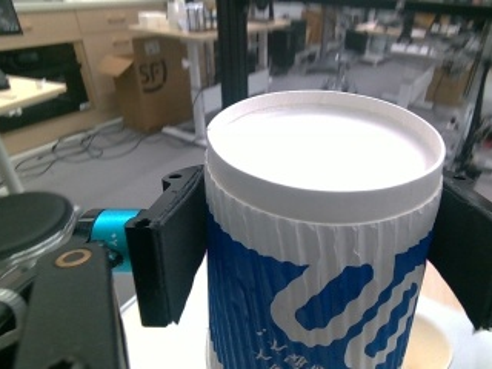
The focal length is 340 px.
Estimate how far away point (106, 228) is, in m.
0.08
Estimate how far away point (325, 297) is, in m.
0.07
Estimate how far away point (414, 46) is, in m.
1.41
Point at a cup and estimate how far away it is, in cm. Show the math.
Position in the image: (325, 157)
Opposite edges: (208, 229), (429, 229)
Span in pixels = 429 − 208 = 221 px
Actual span ≈ 5.5 cm
Distance from the camera = focal length × actual span / span in pixels = 340 × 5.5 / 221 = 8.5 cm
